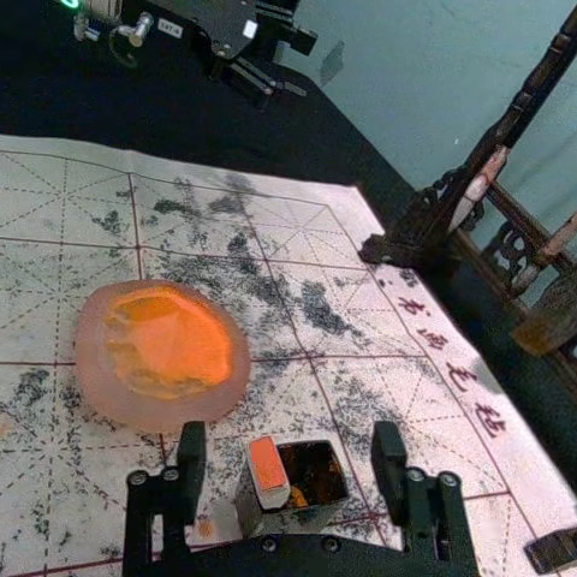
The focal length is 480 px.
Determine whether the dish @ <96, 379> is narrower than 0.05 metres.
no
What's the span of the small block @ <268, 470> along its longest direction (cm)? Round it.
3 centimetres
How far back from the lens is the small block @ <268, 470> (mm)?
174 millimetres
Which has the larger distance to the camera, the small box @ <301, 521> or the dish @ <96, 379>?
the dish
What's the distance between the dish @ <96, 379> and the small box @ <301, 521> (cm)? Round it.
12 centimetres
